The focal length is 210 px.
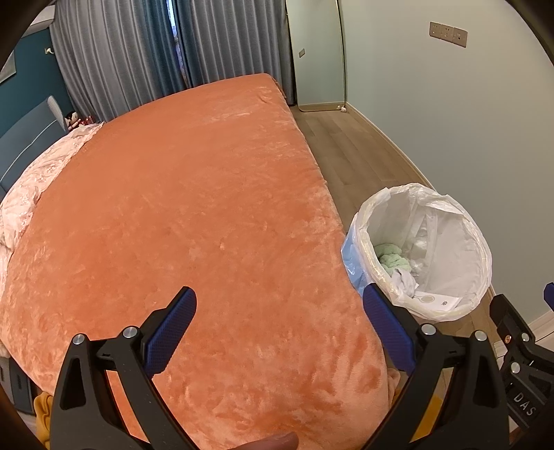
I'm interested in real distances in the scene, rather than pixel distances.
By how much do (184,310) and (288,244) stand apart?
0.238m

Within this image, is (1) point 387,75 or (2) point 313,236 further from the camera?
(1) point 387,75

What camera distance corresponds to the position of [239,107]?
0.741m

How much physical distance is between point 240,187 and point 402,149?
49.68 inches

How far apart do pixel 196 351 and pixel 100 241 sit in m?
0.364

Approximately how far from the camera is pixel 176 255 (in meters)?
0.330

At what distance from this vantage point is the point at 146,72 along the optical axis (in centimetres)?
129.9

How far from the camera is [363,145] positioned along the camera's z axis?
4.508 ft

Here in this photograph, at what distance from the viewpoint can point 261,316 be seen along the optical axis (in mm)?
254

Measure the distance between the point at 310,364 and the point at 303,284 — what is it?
109mm

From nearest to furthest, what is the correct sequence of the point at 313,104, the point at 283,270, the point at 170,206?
the point at 283,270
the point at 170,206
the point at 313,104

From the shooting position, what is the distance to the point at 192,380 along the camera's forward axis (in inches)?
7.87

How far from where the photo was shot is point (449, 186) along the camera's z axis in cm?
83.2

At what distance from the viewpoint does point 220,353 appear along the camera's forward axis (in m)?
0.225

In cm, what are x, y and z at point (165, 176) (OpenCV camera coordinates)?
(-29.1, -12.6, 48.8)

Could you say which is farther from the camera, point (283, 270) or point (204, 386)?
point (283, 270)

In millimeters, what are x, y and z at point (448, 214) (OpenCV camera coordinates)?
(326, -20, 311)

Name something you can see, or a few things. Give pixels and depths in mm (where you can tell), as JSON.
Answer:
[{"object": "white plastic bag", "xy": [480, 242]}, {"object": "plush orange blanket", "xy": [180, 222], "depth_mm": 378}]
